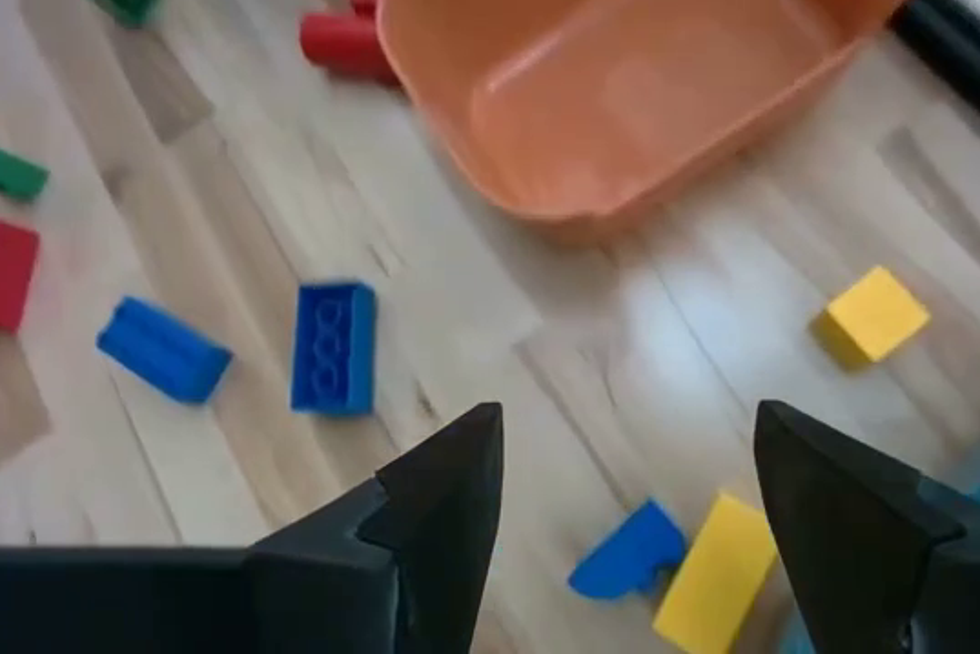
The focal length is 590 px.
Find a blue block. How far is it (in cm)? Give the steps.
Pixel: (153, 345)
Endpoints: (112, 320), (216, 384)
Span in pixels = sqrt((216 - 112)**2 + (384 - 320)**2) = 122 px
Actual span ~ 6.6 cm
Depth = focal length * actual span / span in pixels = 590 * 6.6 / 122 = 31.9 cm
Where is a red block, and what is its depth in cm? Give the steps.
Pixel: (8, 243)
Endpoints: (8, 224), (8, 330)
Span in pixels = 330 - 224 = 106 px
Actual span ~ 6.2 cm
Depth = focal length * actual span / span in pixels = 590 * 6.2 / 106 = 34.5 cm
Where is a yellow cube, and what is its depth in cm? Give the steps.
Pixel: (875, 316)
Endpoints: (829, 352), (907, 290)
Span in pixels = sqrt((907 - 829)**2 + (352 - 290)**2) = 100 px
Actual span ~ 4.2 cm
Depth = focal length * actual span / span in pixels = 590 * 4.2 / 100 = 24.8 cm
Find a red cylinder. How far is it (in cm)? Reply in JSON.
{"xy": [336, 35], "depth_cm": 32.1}
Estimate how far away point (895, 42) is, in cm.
29.3
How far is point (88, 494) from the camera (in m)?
0.318
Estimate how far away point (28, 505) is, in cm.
32.3
